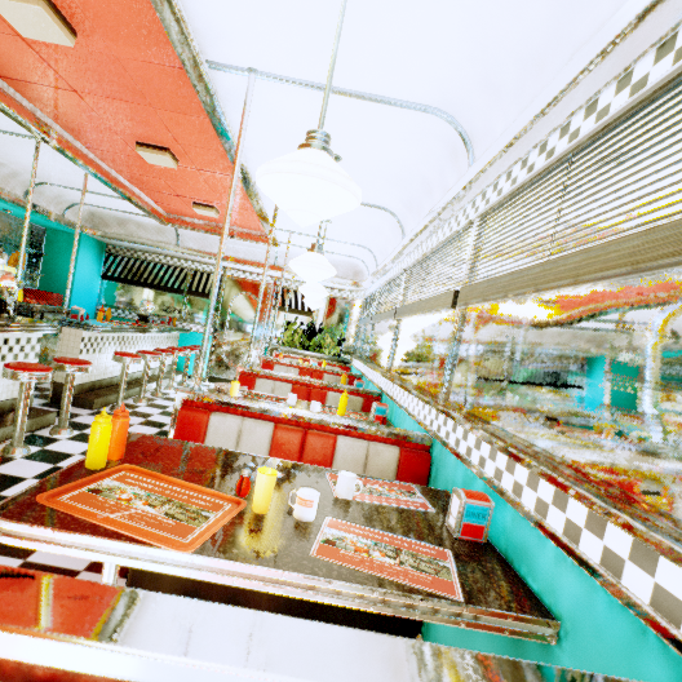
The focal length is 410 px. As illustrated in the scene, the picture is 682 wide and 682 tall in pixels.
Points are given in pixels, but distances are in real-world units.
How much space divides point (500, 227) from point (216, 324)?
7946mm

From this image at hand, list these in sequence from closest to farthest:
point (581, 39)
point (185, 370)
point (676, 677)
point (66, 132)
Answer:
1. point (676, 677)
2. point (581, 39)
3. point (66, 132)
4. point (185, 370)

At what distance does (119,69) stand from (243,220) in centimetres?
389

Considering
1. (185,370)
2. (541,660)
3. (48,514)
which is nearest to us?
(48,514)

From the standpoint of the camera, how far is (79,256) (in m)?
8.28

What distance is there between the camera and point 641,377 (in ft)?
3.89

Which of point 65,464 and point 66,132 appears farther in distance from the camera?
point 66,132

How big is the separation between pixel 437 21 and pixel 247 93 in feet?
3.86

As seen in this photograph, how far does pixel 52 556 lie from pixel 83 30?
329 cm

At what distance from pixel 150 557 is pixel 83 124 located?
460 cm

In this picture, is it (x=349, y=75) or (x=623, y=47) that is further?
(x=349, y=75)

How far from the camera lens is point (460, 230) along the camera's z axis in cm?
294

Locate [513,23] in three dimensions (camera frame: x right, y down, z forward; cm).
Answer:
(74, -136, 189)

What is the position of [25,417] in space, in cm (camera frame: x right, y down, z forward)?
(-288, 70, 358)

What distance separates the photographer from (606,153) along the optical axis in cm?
158

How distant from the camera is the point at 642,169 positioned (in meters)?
1.30

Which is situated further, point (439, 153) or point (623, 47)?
point (439, 153)

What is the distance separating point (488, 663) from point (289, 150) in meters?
3.72

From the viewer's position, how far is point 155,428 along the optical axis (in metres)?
5.19

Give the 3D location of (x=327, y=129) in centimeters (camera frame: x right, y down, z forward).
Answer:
(-11, -157, 316)

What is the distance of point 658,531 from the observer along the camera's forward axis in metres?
1.00

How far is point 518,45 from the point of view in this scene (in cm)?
195

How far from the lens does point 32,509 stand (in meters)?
1.19
